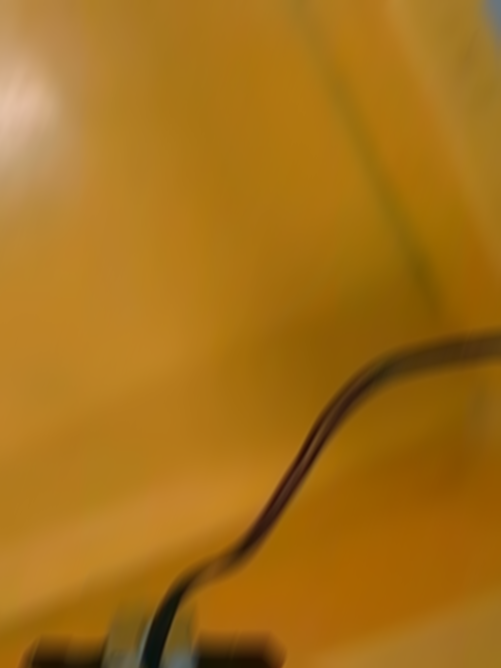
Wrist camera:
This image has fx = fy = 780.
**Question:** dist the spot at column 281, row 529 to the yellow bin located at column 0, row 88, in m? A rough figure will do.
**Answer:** 0.16 metres

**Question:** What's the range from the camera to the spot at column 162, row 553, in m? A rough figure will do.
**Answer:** 0.26 metres

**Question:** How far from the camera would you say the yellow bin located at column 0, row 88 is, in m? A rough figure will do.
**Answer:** 0.21 metres

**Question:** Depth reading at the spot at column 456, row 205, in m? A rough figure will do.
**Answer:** 0.17 metres

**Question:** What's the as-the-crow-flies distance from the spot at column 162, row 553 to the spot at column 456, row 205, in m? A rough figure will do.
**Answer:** 0.15 metres

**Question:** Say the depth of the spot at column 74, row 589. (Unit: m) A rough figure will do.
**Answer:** 0.26 metres

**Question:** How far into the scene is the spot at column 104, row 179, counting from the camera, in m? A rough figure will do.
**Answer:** 0.22 metres

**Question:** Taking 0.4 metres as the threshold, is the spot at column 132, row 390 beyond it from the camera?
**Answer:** No

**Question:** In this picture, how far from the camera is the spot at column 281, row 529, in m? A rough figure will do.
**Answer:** 0.25 metres

